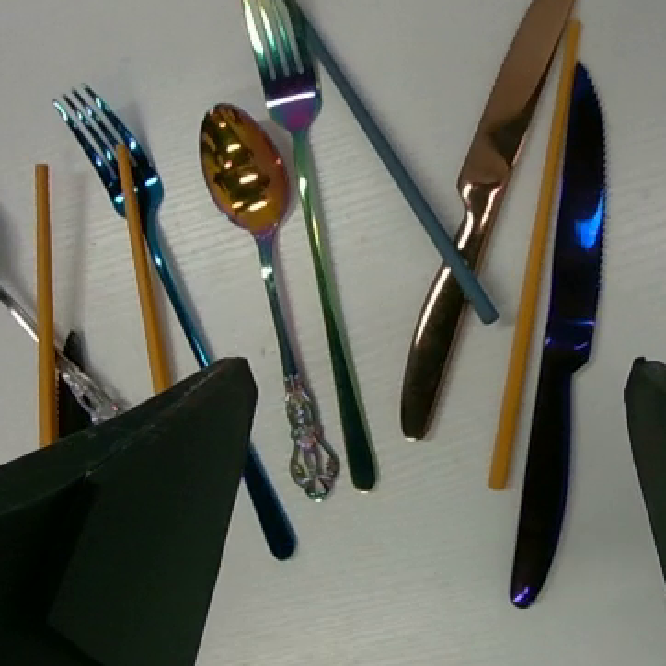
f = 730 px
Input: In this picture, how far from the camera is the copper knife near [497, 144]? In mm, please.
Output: 287 mm
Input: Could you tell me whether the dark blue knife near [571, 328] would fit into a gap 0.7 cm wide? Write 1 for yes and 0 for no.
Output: 0
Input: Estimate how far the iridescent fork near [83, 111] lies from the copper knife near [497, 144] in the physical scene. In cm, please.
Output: 17.9 cm
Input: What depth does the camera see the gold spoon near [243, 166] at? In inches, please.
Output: 11.1 in
